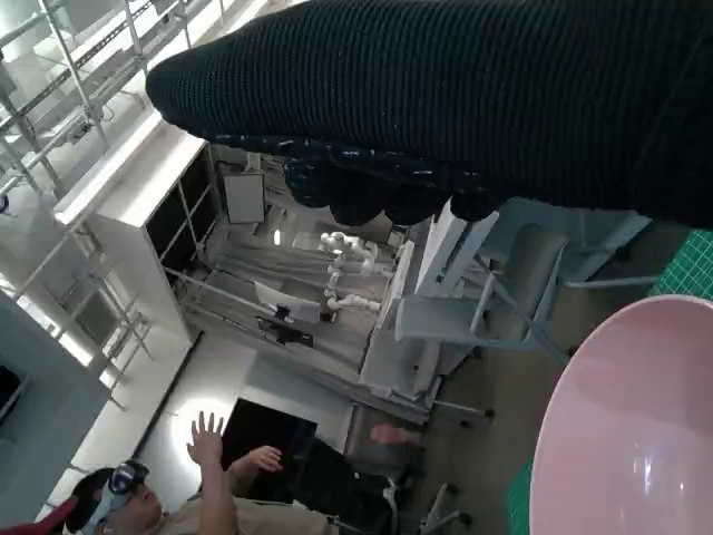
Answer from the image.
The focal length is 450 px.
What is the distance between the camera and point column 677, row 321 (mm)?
about 242 millimeters

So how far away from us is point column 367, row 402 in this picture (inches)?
about 161.0 inches

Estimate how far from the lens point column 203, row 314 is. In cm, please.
about 427.9 centimeters

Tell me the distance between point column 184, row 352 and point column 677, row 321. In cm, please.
about 450.8 centimeters

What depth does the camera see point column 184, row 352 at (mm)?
about 4290 millimeters

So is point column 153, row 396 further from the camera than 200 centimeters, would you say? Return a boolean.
true

